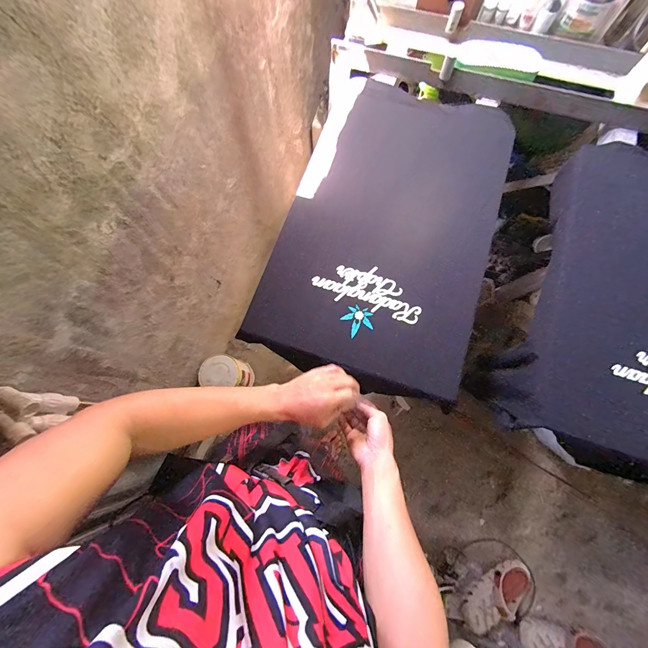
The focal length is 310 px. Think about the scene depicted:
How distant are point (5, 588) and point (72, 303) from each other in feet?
2.008

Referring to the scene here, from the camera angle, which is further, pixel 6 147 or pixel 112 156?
pixel 112 156

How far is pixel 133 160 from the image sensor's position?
687 mm

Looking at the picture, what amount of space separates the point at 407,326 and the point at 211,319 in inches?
37.04

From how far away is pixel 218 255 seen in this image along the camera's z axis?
3.851 ft

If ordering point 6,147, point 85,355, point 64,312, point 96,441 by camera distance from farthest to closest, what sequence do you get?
point 85,355 > point 64,312 > point 6,147 > point 96,441

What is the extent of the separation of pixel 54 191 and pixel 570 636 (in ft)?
6.716

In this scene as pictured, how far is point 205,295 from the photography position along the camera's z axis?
1169mm

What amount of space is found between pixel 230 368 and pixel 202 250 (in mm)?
483

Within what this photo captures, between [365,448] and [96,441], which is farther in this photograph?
[365,448]

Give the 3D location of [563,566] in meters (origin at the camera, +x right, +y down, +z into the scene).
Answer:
(0.942, 0.953, 1.221)

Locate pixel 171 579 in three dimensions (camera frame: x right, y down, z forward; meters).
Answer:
(-0.105, 0.176, 0.214)

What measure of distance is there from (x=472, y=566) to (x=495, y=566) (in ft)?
0.269

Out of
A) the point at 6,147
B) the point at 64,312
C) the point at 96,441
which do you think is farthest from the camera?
the point at 64,312

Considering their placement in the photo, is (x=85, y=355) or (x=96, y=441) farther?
(x=85, y=355)

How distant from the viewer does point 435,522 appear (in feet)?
4.213

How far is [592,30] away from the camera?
716 mm

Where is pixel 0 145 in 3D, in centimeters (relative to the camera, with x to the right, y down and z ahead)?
(-47.6, -26.3, 45.7)

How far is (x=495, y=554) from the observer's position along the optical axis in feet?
3.992

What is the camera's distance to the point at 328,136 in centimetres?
71.2

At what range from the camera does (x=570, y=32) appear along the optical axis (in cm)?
72.7

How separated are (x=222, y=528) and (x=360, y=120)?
82.5cm

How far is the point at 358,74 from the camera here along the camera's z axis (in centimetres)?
80.6
